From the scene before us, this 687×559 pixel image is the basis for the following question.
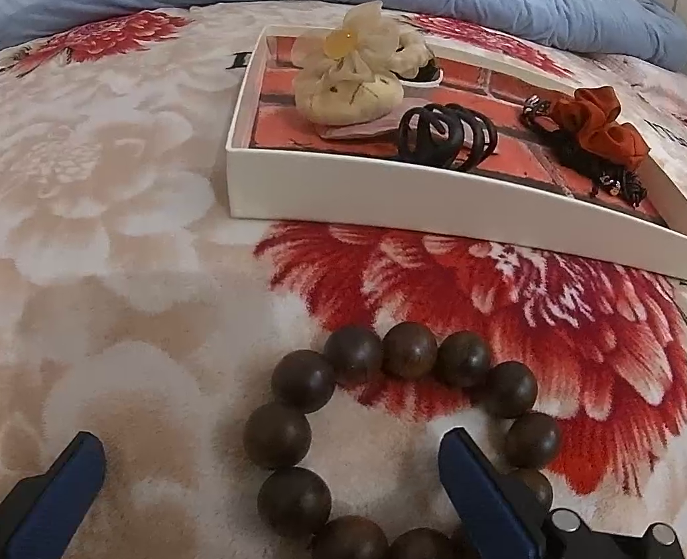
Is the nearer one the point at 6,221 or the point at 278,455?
the point at 278,455

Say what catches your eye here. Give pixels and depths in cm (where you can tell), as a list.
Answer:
- bead bracelet (396, 463)
- tray (403, 204): 17.1 cm

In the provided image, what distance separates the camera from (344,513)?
0.334ft

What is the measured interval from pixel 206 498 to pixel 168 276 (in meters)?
0.09

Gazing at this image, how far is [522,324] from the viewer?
0.529 feet

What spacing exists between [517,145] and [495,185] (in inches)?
5.75

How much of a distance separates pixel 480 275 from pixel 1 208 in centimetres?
24.4

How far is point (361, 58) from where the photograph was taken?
193mm

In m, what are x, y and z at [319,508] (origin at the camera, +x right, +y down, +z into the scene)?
(-0.004, 0.056, 0.091)

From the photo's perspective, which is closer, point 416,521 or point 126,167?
point 416,521

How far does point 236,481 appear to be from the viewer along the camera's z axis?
0.335 ft

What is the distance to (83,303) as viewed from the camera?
0.13 metres

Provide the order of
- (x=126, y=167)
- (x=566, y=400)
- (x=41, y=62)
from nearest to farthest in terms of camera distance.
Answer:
(x=566, y=400) < (x=126, y=167) < (x=41, y=62)

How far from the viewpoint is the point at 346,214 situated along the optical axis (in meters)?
0.17

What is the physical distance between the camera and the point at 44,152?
0.658 feet

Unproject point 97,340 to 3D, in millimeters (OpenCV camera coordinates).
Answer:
(-85, 20, 122)

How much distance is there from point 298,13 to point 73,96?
1.203ft

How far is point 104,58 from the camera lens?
333 millimetres
